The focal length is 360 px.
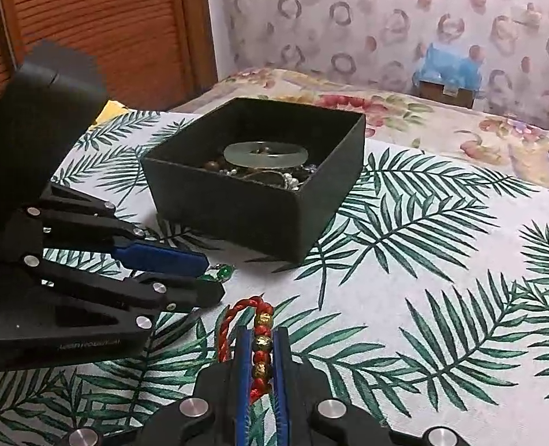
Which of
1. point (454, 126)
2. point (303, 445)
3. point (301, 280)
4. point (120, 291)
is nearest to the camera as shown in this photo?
point (303, 445)

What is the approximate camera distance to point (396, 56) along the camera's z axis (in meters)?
1.817

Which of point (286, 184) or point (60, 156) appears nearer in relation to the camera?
point (60, 156)

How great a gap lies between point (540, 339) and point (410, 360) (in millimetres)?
89

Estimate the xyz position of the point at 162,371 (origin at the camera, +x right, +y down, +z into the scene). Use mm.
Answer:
(-60, 79, 171)

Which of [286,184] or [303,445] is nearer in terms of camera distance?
[303,445]

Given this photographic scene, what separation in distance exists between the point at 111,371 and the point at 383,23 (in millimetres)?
2106

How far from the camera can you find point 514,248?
8.65 inches

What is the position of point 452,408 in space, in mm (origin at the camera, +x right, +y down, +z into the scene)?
(89, 89, 141)

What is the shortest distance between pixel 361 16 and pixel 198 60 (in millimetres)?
1001

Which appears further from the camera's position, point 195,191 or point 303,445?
point 195,191

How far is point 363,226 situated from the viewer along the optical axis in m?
0.251

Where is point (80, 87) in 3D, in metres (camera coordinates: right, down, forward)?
(-0.051, -0.037, 0.079)

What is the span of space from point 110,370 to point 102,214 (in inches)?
3.54

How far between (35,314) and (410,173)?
11.73 inches

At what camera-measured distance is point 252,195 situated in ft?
0.677

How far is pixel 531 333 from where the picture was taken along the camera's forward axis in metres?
0.165

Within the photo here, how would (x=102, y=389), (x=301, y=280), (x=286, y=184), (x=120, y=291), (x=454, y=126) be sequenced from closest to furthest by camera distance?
1. (x=120, y=291)
2. (x=102, y=389)
3. (x=301, y=280)
4. (x=286, y=184)
5. (x=454, y=126)

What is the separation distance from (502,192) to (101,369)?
0.337m

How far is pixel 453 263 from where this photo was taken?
21.5 cm

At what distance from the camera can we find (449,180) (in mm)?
290

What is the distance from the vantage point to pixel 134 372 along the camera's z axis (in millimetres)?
170

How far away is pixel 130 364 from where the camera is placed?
0.174 m
